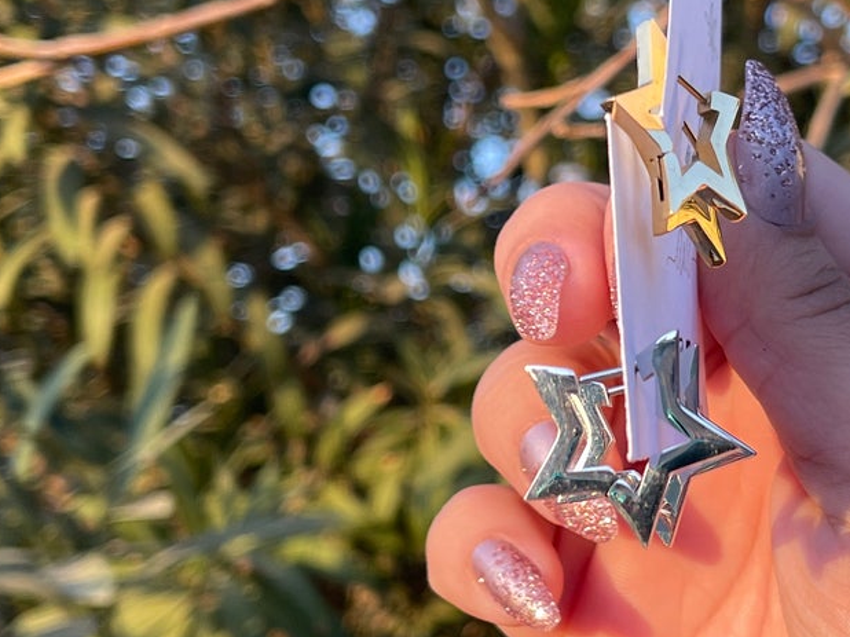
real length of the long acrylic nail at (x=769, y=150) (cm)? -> ~2.5 cm
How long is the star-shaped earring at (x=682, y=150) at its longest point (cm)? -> ~2.9 cm
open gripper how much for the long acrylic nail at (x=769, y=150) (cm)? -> ~1.0 cm
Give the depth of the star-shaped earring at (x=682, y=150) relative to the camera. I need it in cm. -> ~21.7 cm
